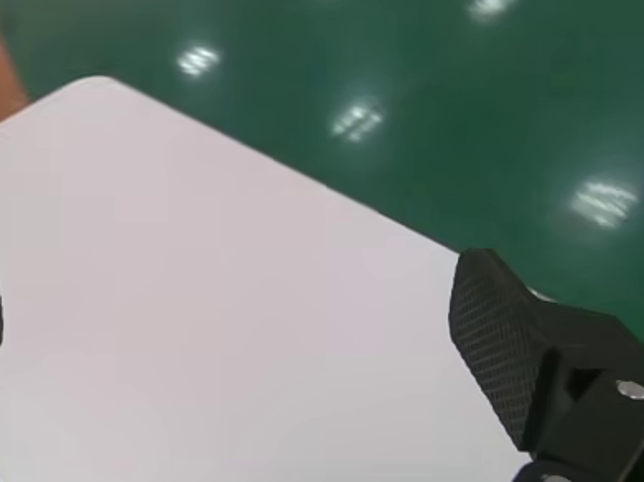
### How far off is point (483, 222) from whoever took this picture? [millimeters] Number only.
1591

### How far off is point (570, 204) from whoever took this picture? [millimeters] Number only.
1575

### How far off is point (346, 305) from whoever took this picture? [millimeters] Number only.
605

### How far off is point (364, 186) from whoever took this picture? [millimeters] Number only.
1734

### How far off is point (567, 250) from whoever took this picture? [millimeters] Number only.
1491

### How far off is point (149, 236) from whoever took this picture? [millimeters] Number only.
695

